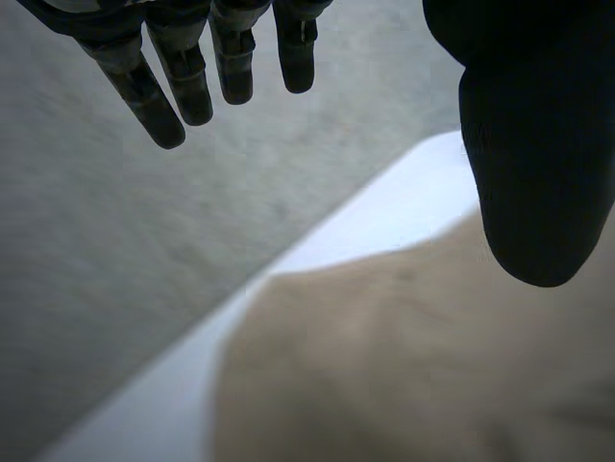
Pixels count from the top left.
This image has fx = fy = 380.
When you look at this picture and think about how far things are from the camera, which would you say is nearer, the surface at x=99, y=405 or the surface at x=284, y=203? surface at x=99, y=405
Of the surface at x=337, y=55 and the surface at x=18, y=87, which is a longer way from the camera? surface at x=337, y=55
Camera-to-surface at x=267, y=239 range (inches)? 26.3
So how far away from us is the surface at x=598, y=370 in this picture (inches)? 9.6
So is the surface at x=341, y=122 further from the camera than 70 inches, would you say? no
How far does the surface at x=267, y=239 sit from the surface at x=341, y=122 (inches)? 11.3
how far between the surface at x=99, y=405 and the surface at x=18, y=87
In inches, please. 16.7
